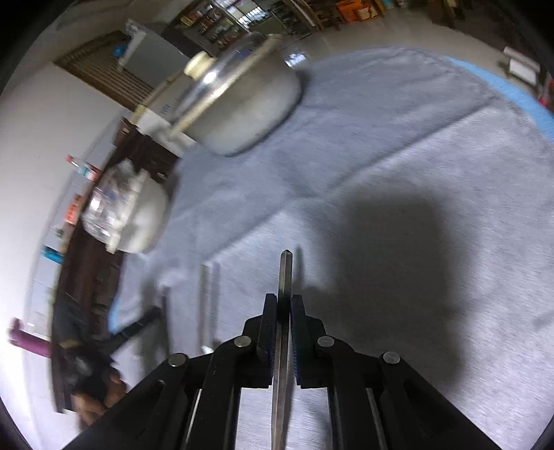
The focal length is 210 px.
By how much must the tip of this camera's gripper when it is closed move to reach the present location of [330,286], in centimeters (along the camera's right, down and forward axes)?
(3.1, -1.0, 0.2)

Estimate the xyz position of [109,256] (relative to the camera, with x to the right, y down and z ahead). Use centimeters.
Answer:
(-49.1, 3.5, 46.4)

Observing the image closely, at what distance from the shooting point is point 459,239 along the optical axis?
9.0cm

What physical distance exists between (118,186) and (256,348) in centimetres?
38.3

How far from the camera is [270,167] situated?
0.217 meters

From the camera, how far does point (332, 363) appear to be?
0.209 ft

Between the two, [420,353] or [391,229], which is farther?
[391,229]

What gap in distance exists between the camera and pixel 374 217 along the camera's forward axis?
12.9 centimetres

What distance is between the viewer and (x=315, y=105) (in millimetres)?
218

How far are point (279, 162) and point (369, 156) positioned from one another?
0.096 m

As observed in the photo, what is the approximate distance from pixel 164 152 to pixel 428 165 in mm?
897

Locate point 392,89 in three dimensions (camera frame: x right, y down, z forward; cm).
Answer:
(11.7, -16.2, 15.5)

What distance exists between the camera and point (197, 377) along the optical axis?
0.203ft

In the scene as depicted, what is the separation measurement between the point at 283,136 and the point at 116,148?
683mm

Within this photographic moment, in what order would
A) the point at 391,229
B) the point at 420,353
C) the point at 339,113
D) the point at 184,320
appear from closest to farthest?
the point at 420,353, the point at 391,229, the point at 339,113, the point at 184,320

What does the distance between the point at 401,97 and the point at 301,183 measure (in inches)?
5.47

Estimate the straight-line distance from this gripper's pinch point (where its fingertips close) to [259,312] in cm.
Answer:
3.7

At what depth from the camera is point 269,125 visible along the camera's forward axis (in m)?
0.232

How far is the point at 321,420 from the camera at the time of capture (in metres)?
0.097

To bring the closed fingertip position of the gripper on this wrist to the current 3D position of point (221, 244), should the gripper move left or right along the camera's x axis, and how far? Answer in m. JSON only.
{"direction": "left", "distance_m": 0.063}

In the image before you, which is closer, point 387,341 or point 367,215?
point 387,341

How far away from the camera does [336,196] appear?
0.153 metres

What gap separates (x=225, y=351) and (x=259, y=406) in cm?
9.7

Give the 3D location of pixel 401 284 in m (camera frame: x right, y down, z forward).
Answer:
(0.068, 0.022, 0.105)

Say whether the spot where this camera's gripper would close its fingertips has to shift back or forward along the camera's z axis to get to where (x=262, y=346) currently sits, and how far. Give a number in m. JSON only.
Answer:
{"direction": "back", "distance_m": 0.053}

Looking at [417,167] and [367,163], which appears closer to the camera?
[417,167]

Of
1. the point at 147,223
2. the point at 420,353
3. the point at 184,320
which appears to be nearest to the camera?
the point at 420,353
